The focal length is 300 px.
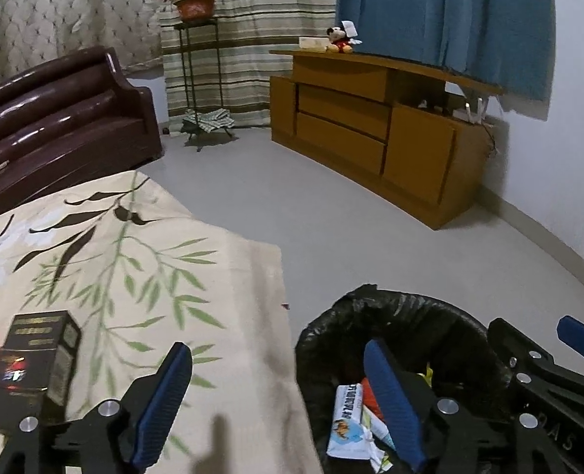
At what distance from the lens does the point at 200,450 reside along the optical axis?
0.110 meters

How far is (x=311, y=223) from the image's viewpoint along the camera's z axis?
1.307 meters

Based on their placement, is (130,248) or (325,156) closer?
(130,248)

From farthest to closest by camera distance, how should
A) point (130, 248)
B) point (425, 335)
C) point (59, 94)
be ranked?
point (59, 94) > point (425, 335) > point (130, 248)

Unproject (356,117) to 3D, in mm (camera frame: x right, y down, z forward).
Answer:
(319, -595, 1393)

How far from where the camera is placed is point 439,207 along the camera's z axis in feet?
3.986

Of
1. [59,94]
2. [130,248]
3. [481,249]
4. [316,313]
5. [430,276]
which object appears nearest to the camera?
[130,248]

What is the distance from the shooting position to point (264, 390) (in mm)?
143

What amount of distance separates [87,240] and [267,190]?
4.302ft

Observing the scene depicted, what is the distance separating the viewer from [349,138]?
1491 millimetres

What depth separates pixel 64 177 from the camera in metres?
1.397

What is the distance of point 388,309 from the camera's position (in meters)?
0.324

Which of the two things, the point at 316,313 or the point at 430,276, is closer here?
the point at 316,313

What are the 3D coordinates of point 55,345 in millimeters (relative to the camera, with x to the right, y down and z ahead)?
(-138, 59, 128)

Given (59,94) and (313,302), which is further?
(59,94)

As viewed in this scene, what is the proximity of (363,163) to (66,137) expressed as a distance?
188.2cm

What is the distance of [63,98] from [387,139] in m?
2.194

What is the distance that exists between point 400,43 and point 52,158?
2142 mm

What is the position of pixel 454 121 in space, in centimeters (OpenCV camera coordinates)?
(63.7, -46.9, 101.1)

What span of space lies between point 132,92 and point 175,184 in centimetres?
81.2

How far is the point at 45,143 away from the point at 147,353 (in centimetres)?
222.2

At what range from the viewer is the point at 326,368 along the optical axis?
30.6 cm

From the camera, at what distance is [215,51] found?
6.142 feet
